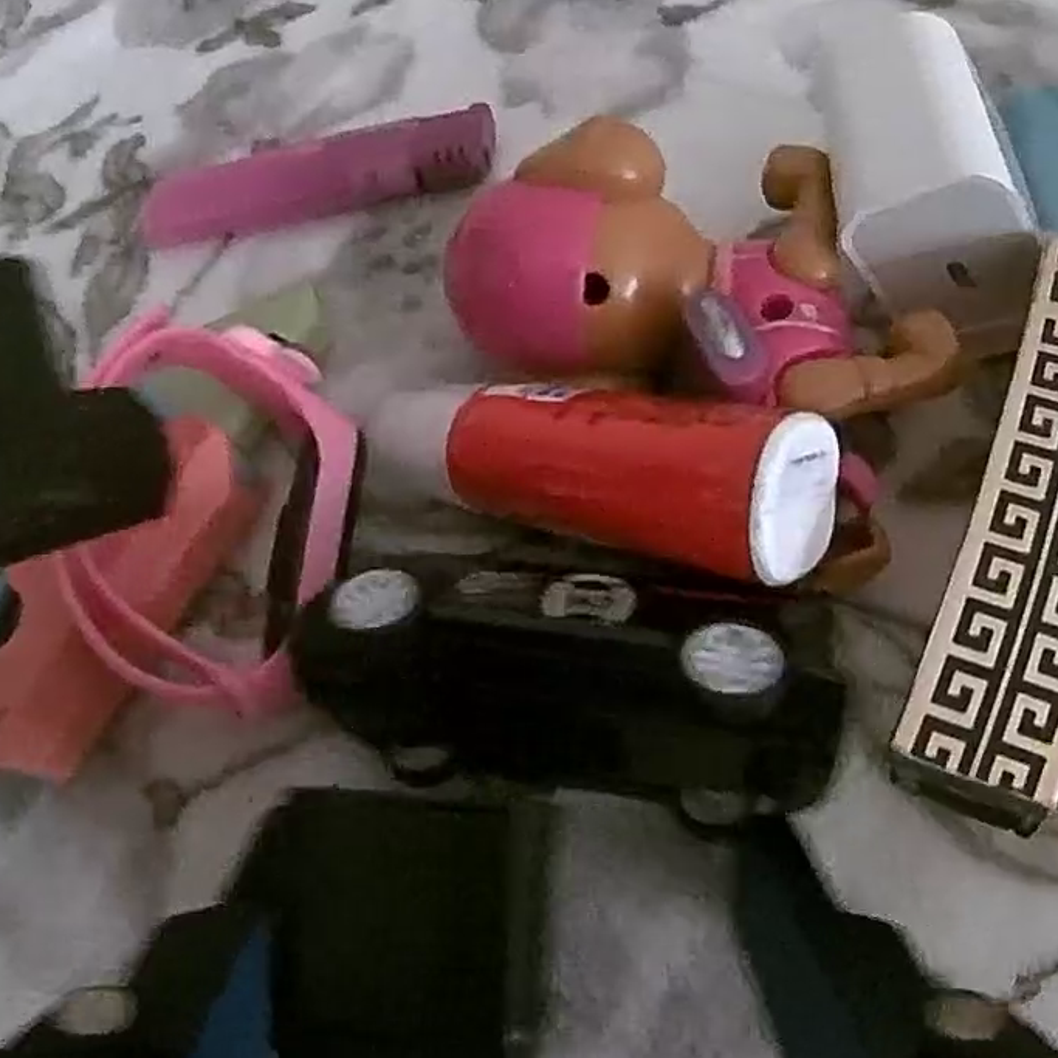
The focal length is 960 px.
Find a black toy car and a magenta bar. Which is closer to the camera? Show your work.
Black toy car: at (580, 699), depth ≈ 10.7 cm
Magenta bar: at (316, 178), depth ≈ 18.5 cm
Comparison: 10.7 < 18.5
Closer to the camera: black toy car
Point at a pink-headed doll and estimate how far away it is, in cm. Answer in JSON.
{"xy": [580, 264], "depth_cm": 13.0}
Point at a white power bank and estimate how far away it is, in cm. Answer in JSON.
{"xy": [920, 140], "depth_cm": 11.5}
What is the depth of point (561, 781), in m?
0.117
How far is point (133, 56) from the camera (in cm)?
23.8
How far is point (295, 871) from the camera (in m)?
0.108
